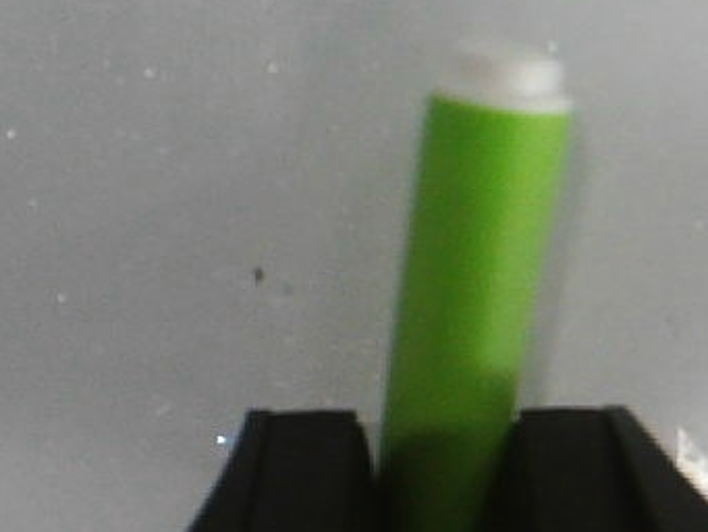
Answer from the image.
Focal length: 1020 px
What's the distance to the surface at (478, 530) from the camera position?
Around 11.2 cm.
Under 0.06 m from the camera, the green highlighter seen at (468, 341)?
No.
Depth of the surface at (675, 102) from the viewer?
Around 11.5 cm.
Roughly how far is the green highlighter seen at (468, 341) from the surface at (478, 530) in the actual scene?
Around 2.2 cm.
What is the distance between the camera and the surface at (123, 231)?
Around 12.4 cm.
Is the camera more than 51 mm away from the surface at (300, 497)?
Yes.
